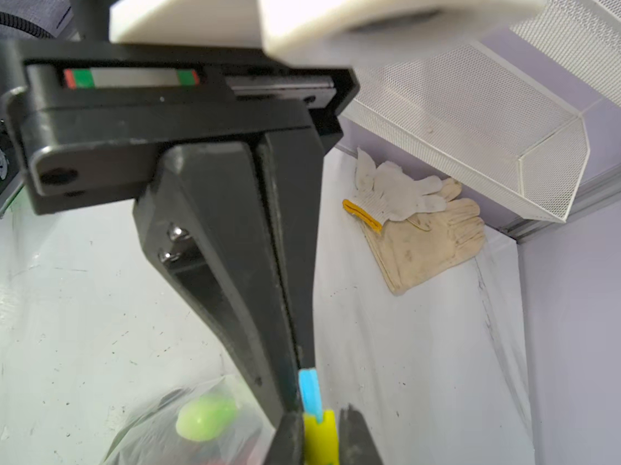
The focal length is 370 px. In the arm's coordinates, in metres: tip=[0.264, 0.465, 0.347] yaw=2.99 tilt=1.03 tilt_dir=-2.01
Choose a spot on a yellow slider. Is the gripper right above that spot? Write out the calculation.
Yellow slider: pixel (319, 442)
Spot straight below the gripper: (312, 430)
Error right in the image ≈ -0.002 m
Error up in the image ≈ -0.003 m
Image right, in the arm's axes = (cos(yaw), sin(yaw)) = (cos(2.99), sin(2.99)) = (-0.989, 0.151)
Image up, in the arm's axes = (-sin(yaw), cos(yaw)) = (-0.151, -0.989)
Move = error right × image right + error up × image up = -0.002 × (-0.989, 0.151) + (-0.003) × (-0.151, -0.989) = (0.002, 0.003) m
Goal = tip + move = (0.264, 0.465) + (0.002, 0.003) = (0.266, 0.468) m
Length of the move = √(0.002² + 0.003²) = 0.004 m
Lined up (within 0.02 m)? 0.004 < 0.02, so yes
